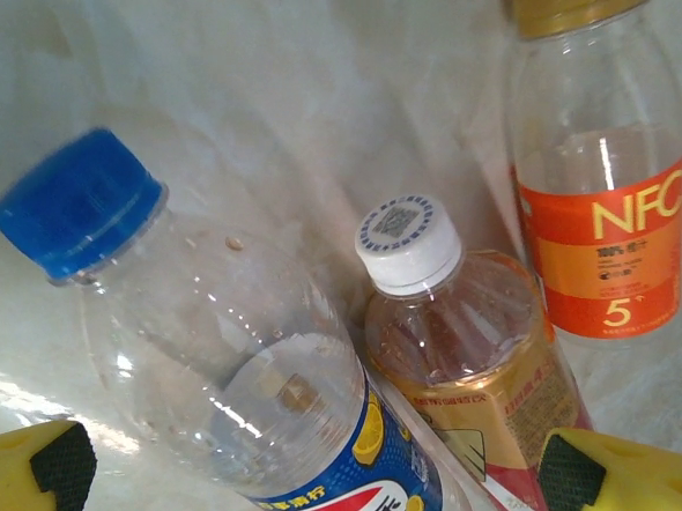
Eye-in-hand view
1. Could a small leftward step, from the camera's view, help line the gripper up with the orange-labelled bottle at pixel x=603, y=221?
no
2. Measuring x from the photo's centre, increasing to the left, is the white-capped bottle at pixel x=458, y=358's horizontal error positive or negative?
negative
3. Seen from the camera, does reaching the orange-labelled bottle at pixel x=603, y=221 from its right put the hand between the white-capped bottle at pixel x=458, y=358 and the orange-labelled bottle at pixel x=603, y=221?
no
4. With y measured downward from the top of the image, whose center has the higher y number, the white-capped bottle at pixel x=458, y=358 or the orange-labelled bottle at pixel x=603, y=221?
the white-capped bottle
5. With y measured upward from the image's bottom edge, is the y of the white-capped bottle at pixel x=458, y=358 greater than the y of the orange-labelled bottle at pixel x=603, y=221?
no
